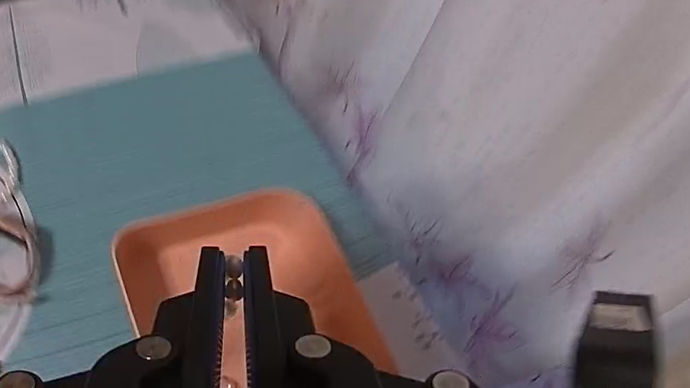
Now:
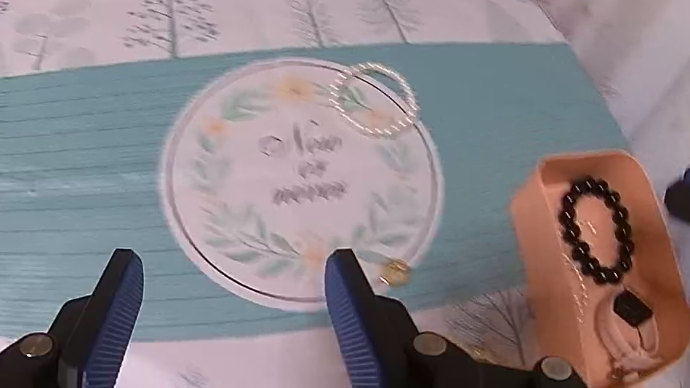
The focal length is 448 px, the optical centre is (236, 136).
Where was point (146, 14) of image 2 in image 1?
out of view
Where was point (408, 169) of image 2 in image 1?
[1, 251]
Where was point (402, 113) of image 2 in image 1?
[2, 187]
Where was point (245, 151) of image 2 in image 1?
out of view
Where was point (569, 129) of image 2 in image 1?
[228, 162]
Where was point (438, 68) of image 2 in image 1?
[56, 124]
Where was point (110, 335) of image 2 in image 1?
on the gripper
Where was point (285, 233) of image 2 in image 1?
out of view
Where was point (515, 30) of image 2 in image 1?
[174, 51]
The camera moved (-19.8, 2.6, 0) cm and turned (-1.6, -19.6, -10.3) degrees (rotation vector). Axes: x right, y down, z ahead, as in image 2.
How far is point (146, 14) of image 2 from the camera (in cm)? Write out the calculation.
In image 1: out of view, so can't triangulate
Depth: about 41.0 cm
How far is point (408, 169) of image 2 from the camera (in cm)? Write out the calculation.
In image 1: (1, 251)
Lens distortion: too large to triangulate
Depth: about 31.0 cm
